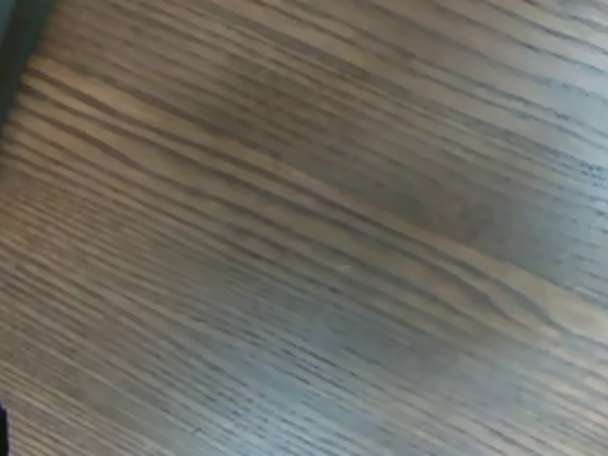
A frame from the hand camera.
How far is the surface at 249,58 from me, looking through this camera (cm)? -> about 24.0 centimeters
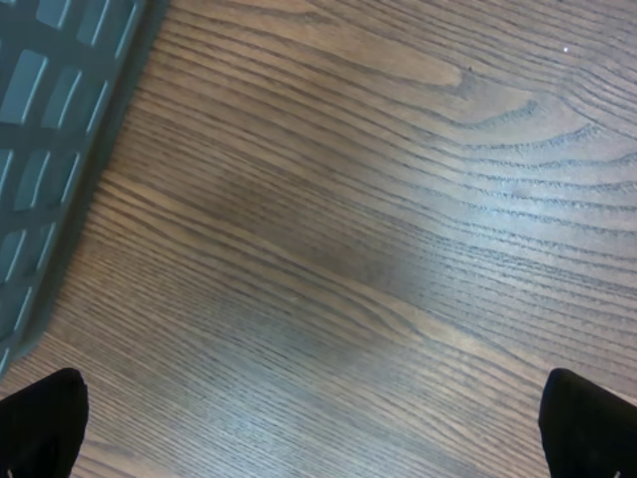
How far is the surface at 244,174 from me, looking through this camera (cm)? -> about 24.2 centimeters
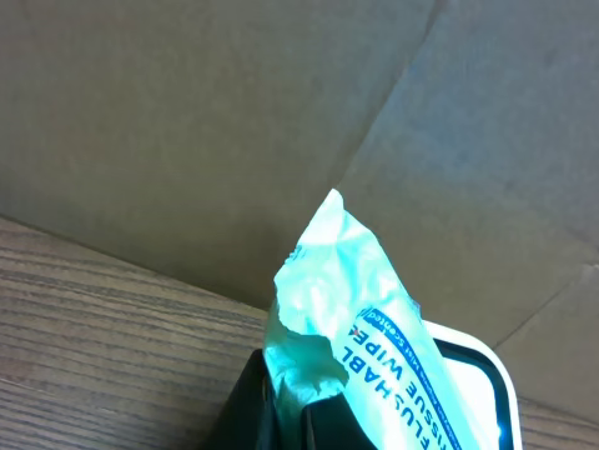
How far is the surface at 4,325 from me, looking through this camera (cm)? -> about 18.8 centimeters
